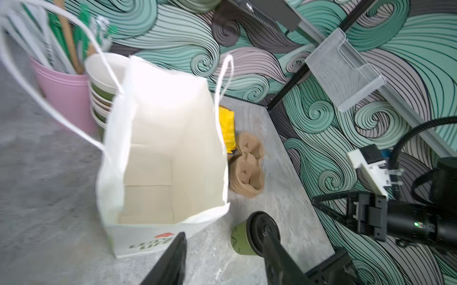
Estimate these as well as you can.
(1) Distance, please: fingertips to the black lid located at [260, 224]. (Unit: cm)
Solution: 30.5 cm from the fingertips.
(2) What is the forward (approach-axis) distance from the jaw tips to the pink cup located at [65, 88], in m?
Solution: 0.240 m forward.
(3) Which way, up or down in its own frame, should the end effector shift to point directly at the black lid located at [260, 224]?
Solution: It's down in the gripper's frame.
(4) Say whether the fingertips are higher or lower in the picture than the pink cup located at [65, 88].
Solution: The fingertips are lower in the picture.
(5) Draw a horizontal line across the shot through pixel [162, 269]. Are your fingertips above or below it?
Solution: The fingertips appear above pixel [162, 269] in the shot.
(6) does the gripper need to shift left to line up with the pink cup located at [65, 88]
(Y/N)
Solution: Y
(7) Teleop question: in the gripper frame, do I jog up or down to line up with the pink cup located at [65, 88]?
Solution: Go up.
